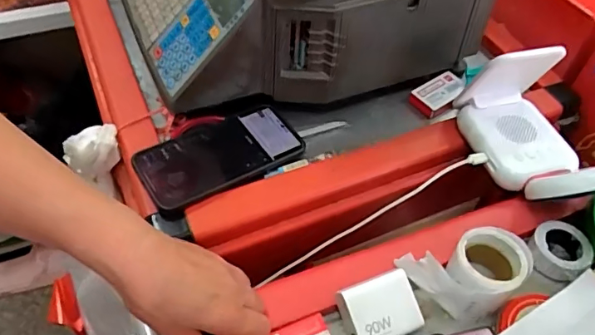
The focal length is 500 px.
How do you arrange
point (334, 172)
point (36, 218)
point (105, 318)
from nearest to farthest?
1. point (36, 218)
2. point (334, 172)
3. point (105, 318)

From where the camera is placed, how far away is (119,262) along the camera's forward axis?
1.026 ft

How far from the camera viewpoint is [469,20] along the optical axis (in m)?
0.518

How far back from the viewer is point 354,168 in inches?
19.23

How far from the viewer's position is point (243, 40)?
45.9cm

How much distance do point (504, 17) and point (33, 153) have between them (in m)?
0.573

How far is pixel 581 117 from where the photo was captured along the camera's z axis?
1.934 feet

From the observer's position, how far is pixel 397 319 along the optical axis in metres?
0.387

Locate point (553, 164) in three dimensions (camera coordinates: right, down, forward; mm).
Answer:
(244, -3, 472)

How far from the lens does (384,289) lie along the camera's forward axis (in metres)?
0.382

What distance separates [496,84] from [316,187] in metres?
0.206

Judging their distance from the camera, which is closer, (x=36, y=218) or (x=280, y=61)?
(x=36, y=218)

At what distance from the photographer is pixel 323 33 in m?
0.455

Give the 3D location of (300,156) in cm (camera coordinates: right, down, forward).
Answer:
(0.3, -1.1, 49.8)

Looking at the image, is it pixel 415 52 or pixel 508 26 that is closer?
pixel 415 52

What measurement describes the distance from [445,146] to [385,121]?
0.256 feet

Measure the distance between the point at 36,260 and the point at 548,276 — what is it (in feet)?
3.783

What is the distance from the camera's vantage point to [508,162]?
0.469m

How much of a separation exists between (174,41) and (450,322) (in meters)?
0.379

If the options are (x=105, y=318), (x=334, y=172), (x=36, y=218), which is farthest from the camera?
(x=105, y=318)

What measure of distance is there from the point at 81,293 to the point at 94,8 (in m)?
0.355

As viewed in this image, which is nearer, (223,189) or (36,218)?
(36,218)

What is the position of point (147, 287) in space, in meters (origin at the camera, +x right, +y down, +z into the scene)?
(-0.096, 0.076, 0.321)
